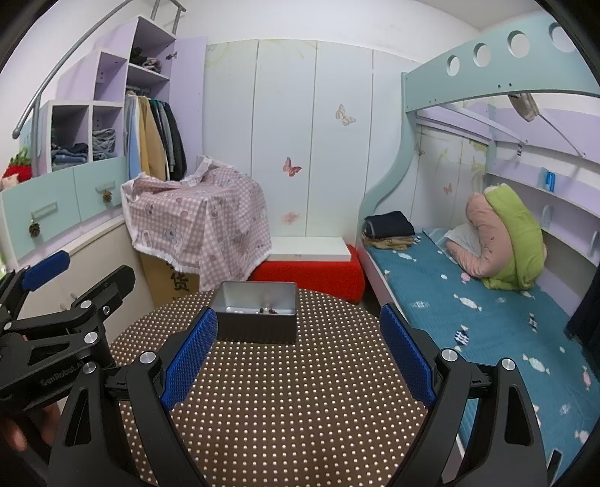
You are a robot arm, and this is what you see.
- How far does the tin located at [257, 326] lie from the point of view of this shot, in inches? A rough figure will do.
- 14 in
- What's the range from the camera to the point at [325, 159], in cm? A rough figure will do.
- 149 cm
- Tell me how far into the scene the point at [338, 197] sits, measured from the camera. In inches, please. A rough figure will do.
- 63 in
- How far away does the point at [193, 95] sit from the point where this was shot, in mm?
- 1212 mm
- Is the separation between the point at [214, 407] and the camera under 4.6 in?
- no
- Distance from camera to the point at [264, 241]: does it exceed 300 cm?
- no
